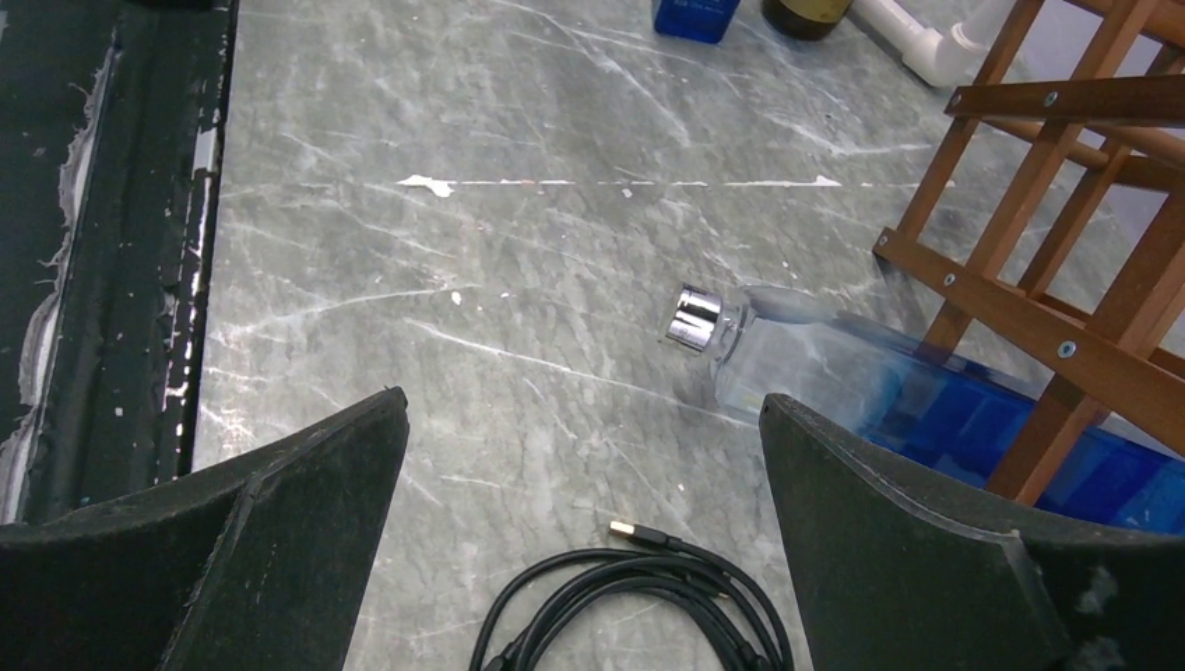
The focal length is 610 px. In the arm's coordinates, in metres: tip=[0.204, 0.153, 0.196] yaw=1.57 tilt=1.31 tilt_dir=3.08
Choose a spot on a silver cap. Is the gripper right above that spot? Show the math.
Silver cap: pixel (698, 304)
Spot straight below the gripper: (513, 516)
Offset right in the picture ≈ 0.076 m
Offset up in the picture ≈ 0.092 m
Picture right, in the arm's axes = (cos(yaw), sin(yaw)) = (cos(1.57), sin(1.57)) = (0.001, 1.000)
Picture up, in the arm's axes = (-sin(yaw), cos(yaw)) = (-1.000, 0.001)
Move = offset right × picture right + offset up × picture up = 0.076 × (0.001, 1.000) + 0.092 × (-1.000, 0.001) = (-0.092, 0.076) m
New position = tip + move = (0.204, 0.153) + (-0.092, 0.076) = (0.112, 0.229) m
Length of the move = √((-0.092)² + 0.076²) = 0.119 m
Lined up (within 0.02 m)? 0.119 ≥ 0.02, so no
